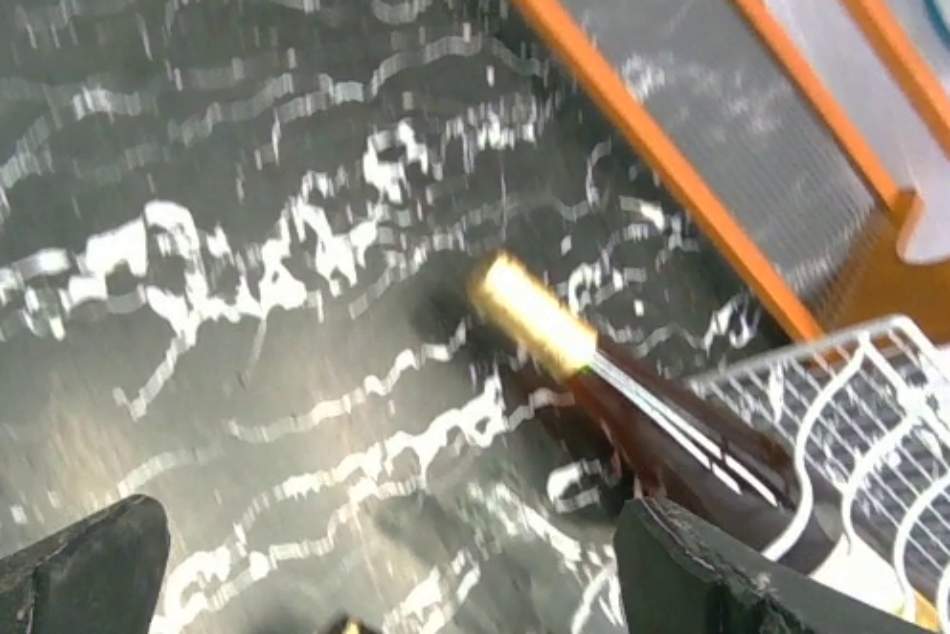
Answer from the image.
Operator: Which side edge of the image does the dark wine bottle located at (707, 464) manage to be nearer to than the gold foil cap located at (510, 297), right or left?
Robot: right
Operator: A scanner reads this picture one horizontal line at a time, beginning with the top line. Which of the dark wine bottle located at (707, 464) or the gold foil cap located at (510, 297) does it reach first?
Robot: the gold foil cap
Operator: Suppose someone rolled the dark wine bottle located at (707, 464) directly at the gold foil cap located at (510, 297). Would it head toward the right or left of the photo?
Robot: left
